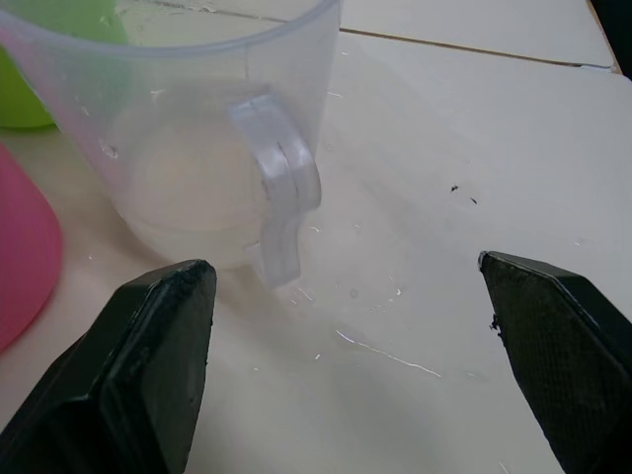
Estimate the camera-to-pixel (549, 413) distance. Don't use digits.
seven centimetres
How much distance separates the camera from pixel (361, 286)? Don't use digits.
sixteen centimetres
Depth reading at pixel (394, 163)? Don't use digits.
nineteen centimetres
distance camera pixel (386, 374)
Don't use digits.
fourteen centimetres
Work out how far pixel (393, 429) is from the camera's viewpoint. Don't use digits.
thirteen centimetres
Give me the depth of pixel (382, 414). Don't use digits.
thirteen centimetres
